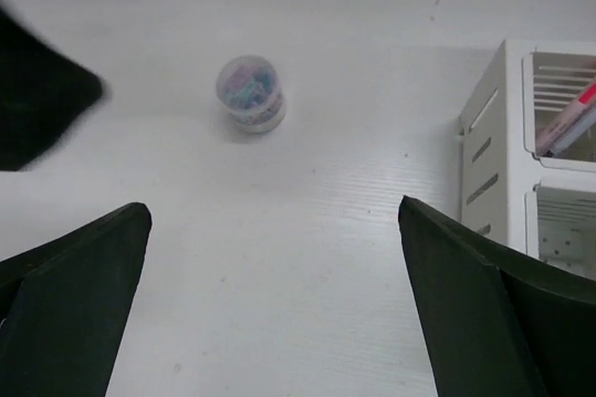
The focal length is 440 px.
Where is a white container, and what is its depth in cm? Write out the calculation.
Location: (248, 89)
Opposite edges: (232, 60), (273, 126)
Apparent span = √((273 − 232)² + (126 − 60)²) = 78 px
Physical span ≈ 7.4 cm
Distance = focal length × physical span / apparent span = 440 × 7.4 / 78 = 41.7 cm
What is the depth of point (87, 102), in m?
0.24
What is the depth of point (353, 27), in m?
0.46
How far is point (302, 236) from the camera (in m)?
0.40
